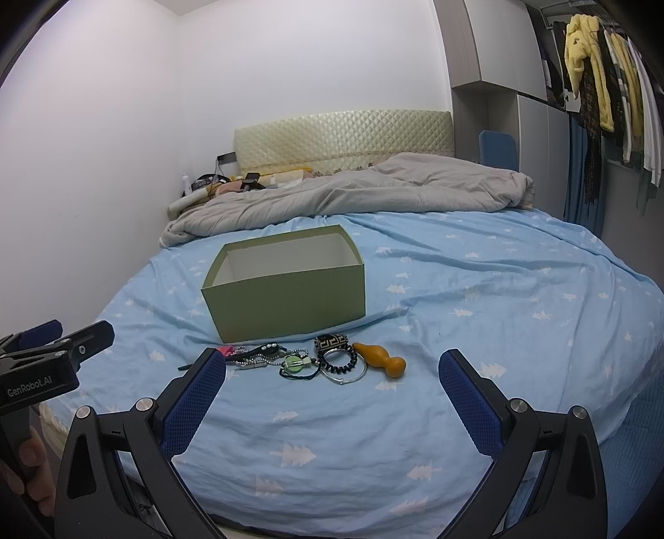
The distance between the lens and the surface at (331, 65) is 1.510 meters.
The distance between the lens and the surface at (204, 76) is 1.465 meters.
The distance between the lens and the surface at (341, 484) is 0.192 meters.
